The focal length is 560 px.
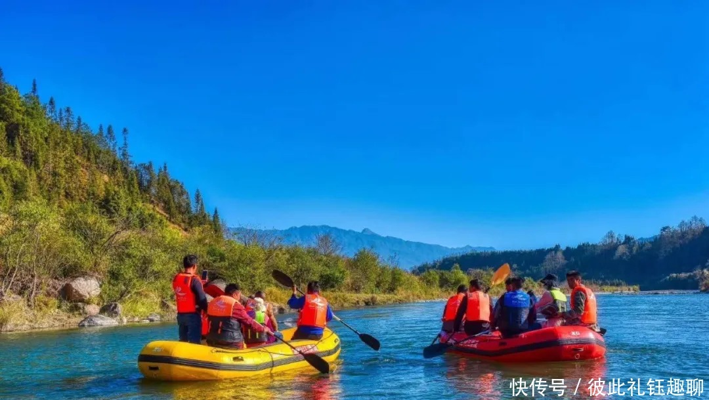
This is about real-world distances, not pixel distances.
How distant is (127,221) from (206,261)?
20.5 feet

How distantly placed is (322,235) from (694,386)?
1983 inches

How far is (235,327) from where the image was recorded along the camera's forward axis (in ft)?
34.3

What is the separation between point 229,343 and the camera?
1041 centimetres

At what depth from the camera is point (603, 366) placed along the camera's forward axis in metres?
11.4

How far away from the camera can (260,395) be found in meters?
9.14

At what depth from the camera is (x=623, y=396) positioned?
28.8ft

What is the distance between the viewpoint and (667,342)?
49.3 ft

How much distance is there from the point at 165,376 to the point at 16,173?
220ft

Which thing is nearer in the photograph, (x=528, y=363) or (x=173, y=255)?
(x=528, y=363)

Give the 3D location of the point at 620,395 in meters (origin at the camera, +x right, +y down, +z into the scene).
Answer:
(4.19, 3.08, 8.87)

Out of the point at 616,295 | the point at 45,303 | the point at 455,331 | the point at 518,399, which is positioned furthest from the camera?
the point at 616,295

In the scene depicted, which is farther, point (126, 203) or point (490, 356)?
point (126, 203)

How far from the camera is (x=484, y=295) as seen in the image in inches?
525

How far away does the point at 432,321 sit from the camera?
2480 cm

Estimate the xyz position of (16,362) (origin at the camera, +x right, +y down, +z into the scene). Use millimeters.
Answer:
(-7832, 3775, 13023)

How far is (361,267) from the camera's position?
53.2m

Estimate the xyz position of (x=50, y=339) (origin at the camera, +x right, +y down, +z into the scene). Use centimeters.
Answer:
(-976, 446, 1802)

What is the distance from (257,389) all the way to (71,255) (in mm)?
20443

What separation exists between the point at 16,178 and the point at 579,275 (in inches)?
2731

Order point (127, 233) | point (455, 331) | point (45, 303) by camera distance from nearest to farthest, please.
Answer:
point (455, 331)
point (45, 303)
point (127, 233)

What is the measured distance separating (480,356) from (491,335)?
22.0 inches

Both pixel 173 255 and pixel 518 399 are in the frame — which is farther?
pixel 173 255
